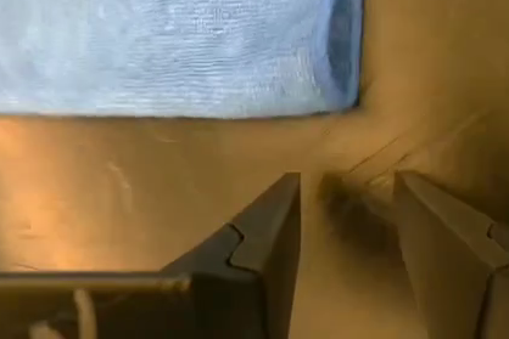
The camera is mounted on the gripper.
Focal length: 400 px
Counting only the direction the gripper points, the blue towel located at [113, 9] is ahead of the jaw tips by 5 centimeters.
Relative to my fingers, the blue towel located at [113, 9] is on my left.
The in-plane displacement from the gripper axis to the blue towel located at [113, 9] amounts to 8 centimeters to the left and 5 centimeters up.
